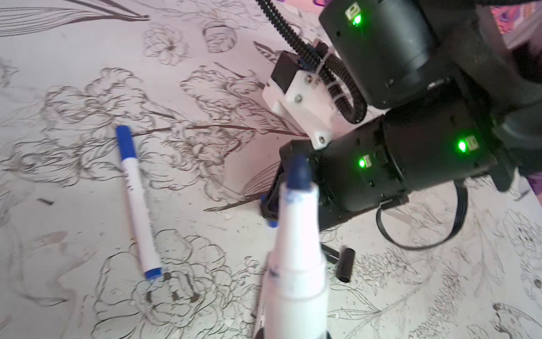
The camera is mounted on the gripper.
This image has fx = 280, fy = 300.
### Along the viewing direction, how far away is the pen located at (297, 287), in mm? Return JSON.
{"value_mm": 53}

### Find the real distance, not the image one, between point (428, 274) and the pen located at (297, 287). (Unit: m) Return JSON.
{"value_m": 0.378}

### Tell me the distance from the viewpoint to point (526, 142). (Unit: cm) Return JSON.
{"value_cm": 11.7}

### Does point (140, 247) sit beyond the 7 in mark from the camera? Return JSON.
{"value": true}

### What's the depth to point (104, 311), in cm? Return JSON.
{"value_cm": 21.6}

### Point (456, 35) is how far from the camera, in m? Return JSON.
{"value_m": 0.132}

